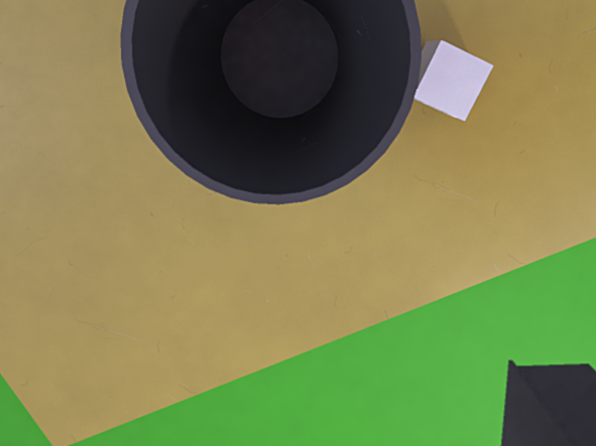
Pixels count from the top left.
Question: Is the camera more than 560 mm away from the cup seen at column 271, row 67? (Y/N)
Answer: N

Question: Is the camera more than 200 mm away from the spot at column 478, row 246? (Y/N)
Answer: Y

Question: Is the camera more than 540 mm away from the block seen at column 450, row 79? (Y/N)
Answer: N

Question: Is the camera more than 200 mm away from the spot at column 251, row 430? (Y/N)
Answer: Y

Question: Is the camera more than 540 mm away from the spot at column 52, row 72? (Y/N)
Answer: N

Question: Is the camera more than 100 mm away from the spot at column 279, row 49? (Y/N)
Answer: Y

